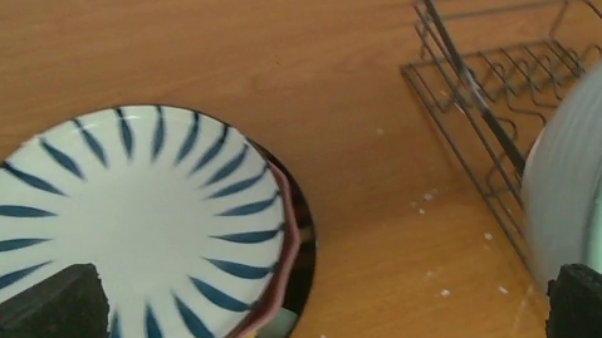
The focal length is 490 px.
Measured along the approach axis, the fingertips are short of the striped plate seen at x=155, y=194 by 22 centimeters.
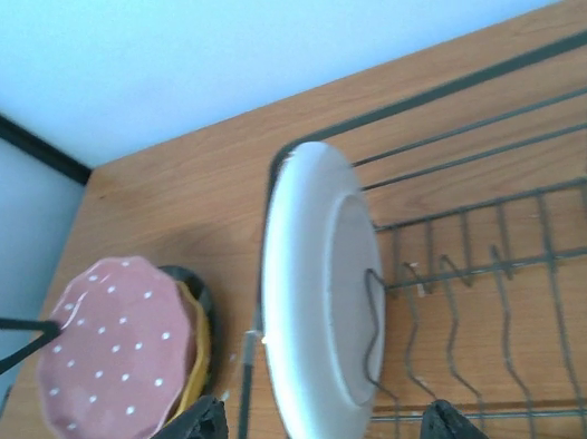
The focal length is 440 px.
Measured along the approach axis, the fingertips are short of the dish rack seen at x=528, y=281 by 22 centimeters.
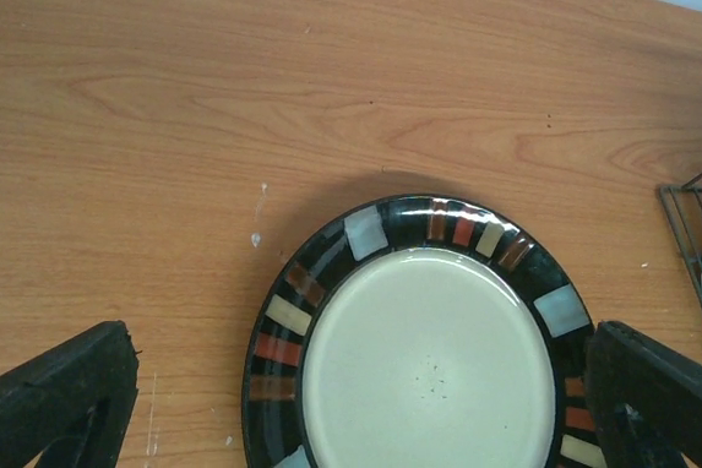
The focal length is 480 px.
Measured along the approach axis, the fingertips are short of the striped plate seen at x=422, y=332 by 15 centimeters.
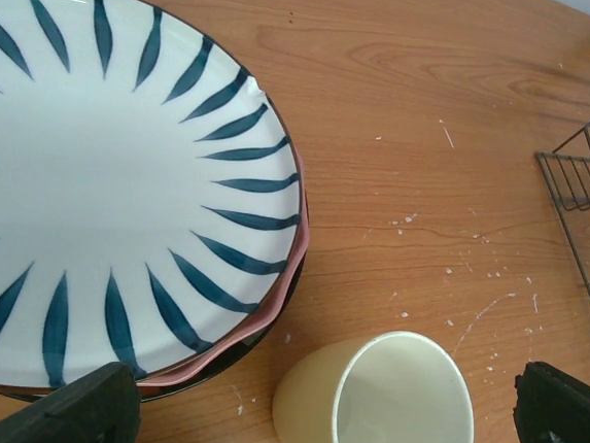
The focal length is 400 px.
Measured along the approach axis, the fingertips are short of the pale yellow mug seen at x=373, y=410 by 12 centimeters.
